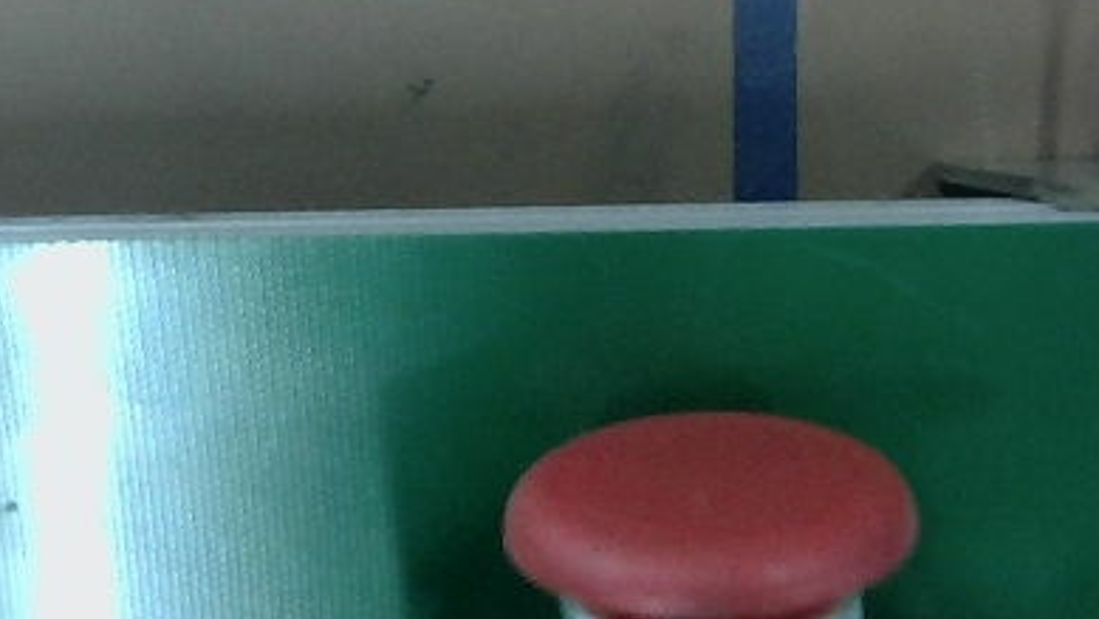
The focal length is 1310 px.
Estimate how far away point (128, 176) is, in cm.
21.5
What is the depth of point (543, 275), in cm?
14.4
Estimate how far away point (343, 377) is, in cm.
14.7
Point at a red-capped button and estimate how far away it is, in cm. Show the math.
Location: (707, 532)
Opposite edges: (504, 531), (916, 531)
Size in pixels = 916 − 504 = 412 px
True size ≈ 4.1 cm
Depth = focal length × true size ÷ size in pixels = 1310 × 4.1 ÷ 412 = 13.0 cm
